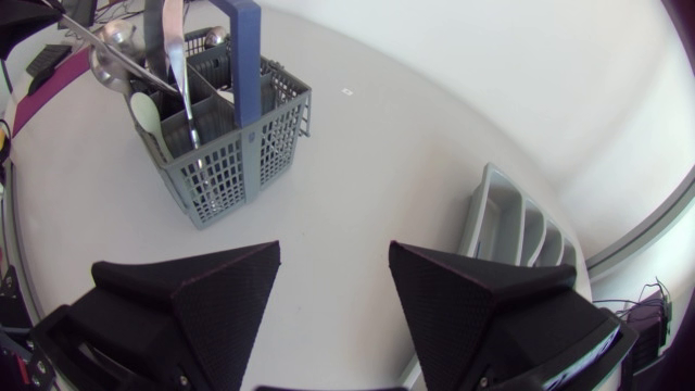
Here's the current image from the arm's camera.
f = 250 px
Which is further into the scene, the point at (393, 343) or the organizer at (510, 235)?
the organizer at (510, 235)
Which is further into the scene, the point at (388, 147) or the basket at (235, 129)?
the point at (388, 147)
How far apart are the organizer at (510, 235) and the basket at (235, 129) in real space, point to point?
about 37.0 cm
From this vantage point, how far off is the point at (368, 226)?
about 29.0 cm
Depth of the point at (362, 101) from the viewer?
about 43.7 cm
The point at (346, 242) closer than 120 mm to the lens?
no
